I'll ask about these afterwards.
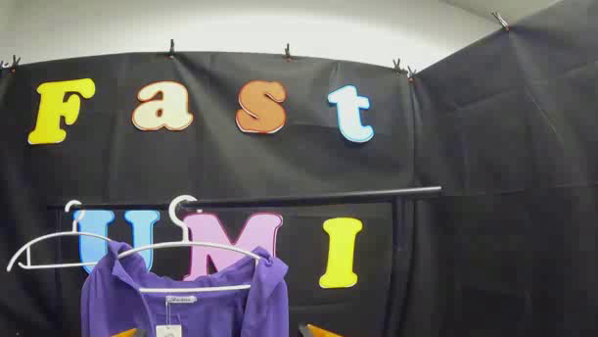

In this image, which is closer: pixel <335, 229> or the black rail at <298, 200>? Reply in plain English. The black rail at <298, 200>, I think.
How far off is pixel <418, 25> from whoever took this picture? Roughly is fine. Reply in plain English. I'd estimate 2054mm.
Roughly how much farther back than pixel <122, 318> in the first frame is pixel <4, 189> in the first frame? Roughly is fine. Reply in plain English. Roughly 361mm farther from the camera.
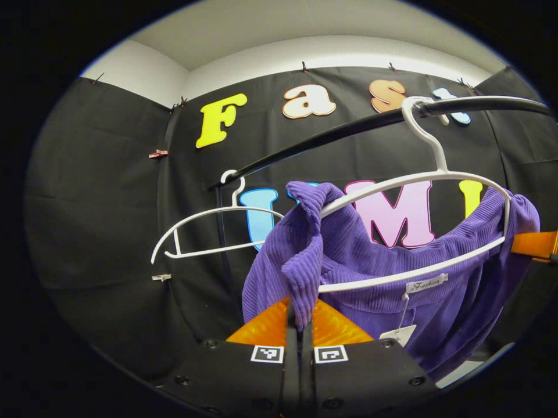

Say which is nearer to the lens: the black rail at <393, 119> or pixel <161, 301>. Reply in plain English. That would be the black rail at <393, 119>.
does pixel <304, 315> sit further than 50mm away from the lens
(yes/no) Yes.
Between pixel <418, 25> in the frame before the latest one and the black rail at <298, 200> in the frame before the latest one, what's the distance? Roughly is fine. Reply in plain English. 2258mm or so.
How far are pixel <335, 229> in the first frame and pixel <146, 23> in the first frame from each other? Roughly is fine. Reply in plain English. My estimate is 1577mm.
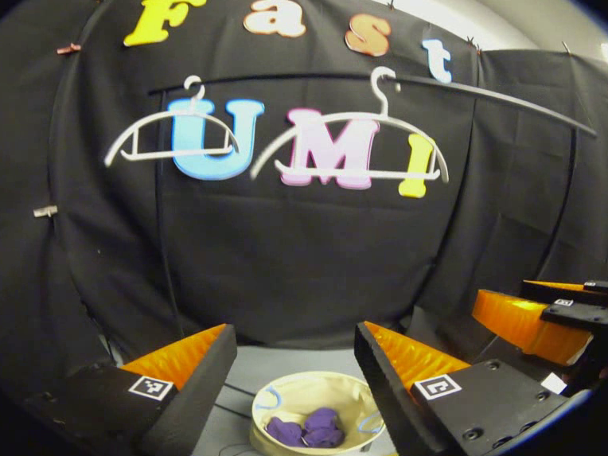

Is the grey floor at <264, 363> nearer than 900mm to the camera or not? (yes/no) No.
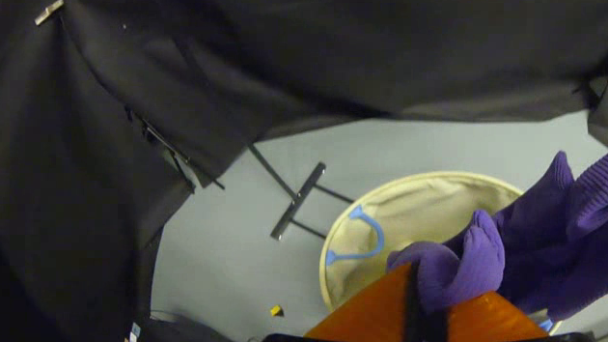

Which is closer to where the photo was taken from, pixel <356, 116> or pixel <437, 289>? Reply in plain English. Pixel <437, 289> is closest.
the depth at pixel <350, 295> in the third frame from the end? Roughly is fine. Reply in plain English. About 152mm from the camera.
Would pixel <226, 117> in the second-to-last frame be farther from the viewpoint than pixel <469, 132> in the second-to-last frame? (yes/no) No.
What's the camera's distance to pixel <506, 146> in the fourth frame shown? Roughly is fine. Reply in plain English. Around 889mm.
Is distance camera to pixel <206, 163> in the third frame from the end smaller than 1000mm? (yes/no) Yes.
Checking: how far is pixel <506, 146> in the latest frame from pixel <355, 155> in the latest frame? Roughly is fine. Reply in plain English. Best guess: 537mm.
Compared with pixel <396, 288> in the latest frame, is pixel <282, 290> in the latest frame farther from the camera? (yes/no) Yes.
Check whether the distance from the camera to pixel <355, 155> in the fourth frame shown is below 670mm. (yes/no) No.
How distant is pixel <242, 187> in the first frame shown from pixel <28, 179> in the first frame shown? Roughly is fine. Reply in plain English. Straight line: 825mm.
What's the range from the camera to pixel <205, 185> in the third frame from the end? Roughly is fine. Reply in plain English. Pixel <205, 185> in the third frame from the end sits about 803mm away.
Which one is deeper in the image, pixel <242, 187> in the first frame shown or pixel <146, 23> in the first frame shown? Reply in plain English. Pixel <146, 23> in the first frame shown is farther.
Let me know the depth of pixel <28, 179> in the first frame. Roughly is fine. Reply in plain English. 835mm.
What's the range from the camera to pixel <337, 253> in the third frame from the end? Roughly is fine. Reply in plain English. It's 171mm away.
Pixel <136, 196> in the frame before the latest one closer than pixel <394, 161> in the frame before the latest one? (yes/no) Yes.
